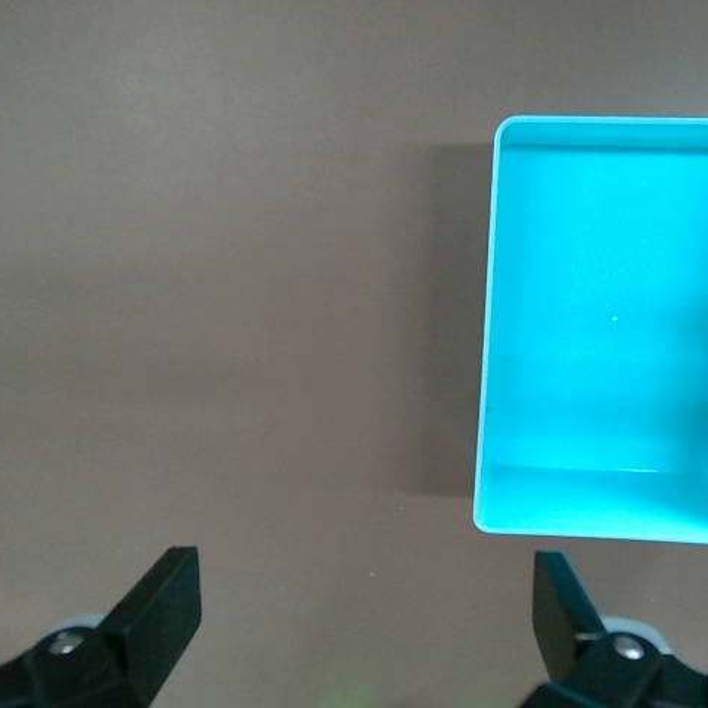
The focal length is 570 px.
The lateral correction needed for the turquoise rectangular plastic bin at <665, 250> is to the right.
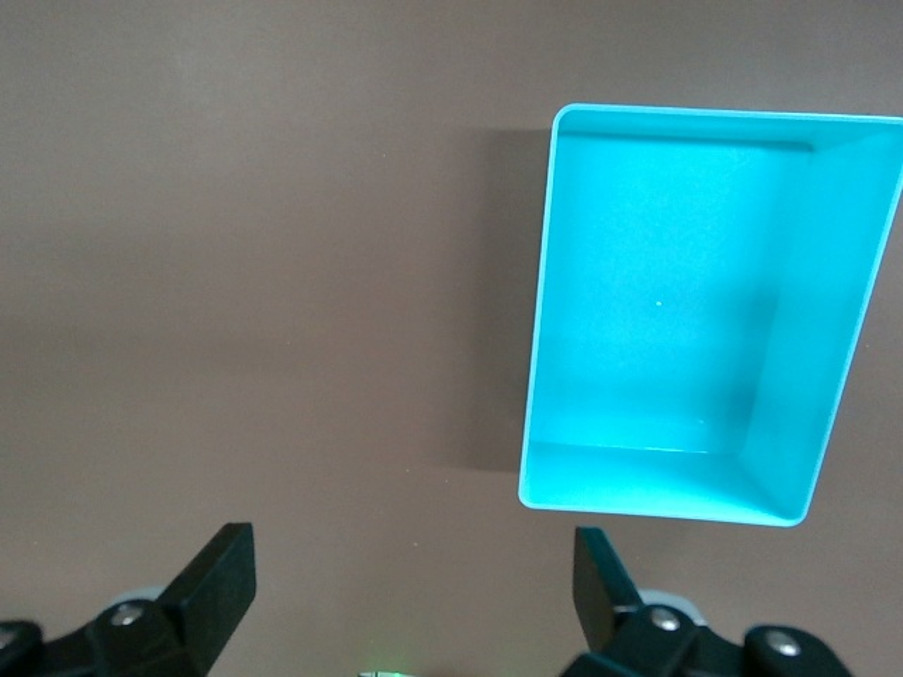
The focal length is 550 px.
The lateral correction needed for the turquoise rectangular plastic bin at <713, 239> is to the right.
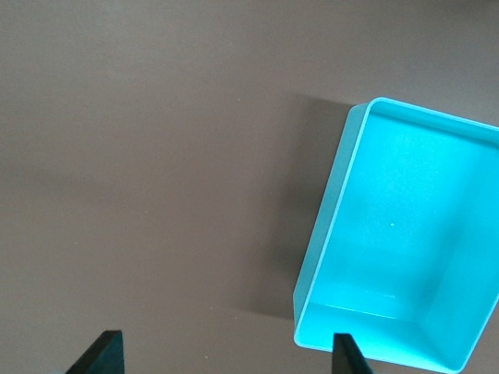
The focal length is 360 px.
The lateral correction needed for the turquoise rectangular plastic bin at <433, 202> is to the right.
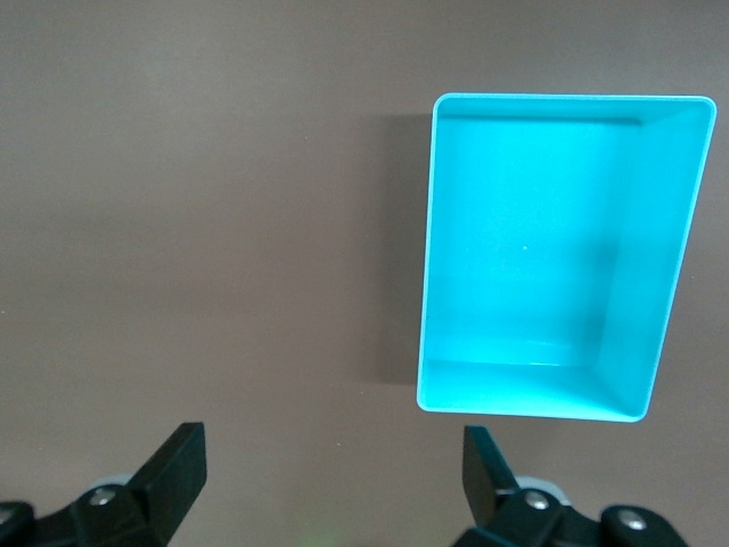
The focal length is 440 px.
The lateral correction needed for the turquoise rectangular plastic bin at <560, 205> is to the right.
